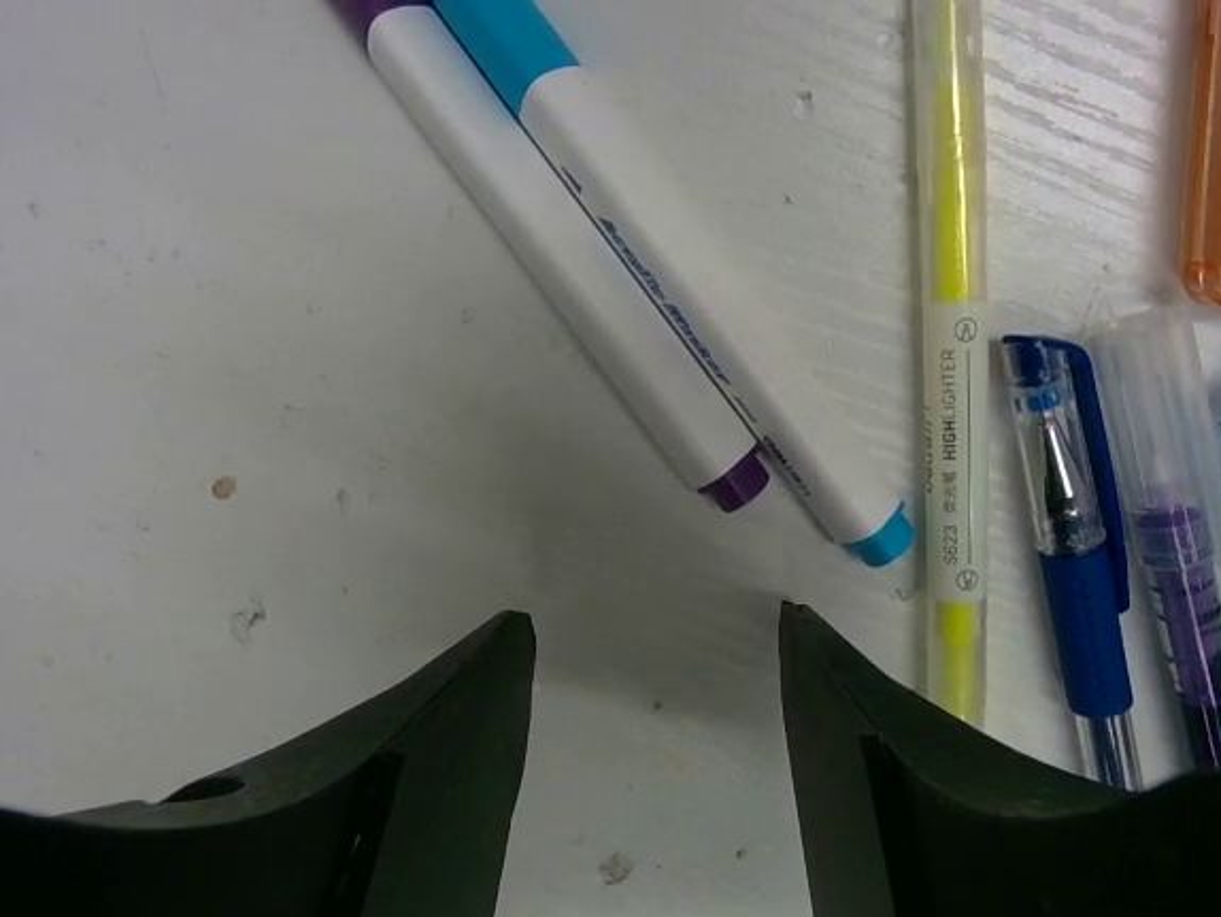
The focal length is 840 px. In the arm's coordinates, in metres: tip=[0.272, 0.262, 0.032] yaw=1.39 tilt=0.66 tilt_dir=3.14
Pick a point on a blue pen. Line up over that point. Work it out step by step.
Blue pen: pixel (1075, 575)
Going straight down, the gripper lands at: (661, 613)
Offset right in the picture ~ 0.070 m
Offset up in the picture ~ 0.012 m
Picture right, in the arm's axes = (cos(yaw), sin(yaw)) = (cos(1.39), sin(1.39)) = (0.180, 0.984)
Picture up, in the arm's axes = (-sin(yaw), cos(yaw)) = (-0.984, 0.180)
Move = offset right * picture right + offset up * picture up = 0.070 * (0.180, 0.984) + 0.012 * (-0.984, 0.180) = (0.001, 0.071) m
New position = tip + move = (0.272, 0.262) + (0.001, 0.071) = (0.273, 0.333) m
Length of the move = sqrt(0.001**2 + 0.071**2) = 0.071 m
Lined up before the move (within 0.02 m)? 0.071 >= 0.02, so no
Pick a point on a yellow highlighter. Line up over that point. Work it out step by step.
Yellow highlighter: pixel (947, 320)
Going straight down, the gripper lands at: (661, 613)
Offset right in the picture ~ 0.047 m
Offset up in the picture ~ 0.052 m
Picture right, in the arm's axes = (cos(yaw), sin(yaw)) = (cos(1.39), sin(1.39)) = (0.180, 0.984)
Picture up, in the arm's axes = (-sin(yaw), cos(yaw)) = (-0.984, 0.180)
Move = offset right * picture right + offset up * picture up = 0.047 * (0.180, 0.984) + 0.052 * (-0.984, 0.180) = (-0.043, 0.056) m
New position = tip + move = (0.272, 0.262) + (-0.043, 0.056) = (0.229, 0.318) m
Length of the move = sqrt((-0.043)**2 + 0.056**2) = 0.071 m
Lined up before the move (within 0.02 m)? 0.071 >= 0.02, so no
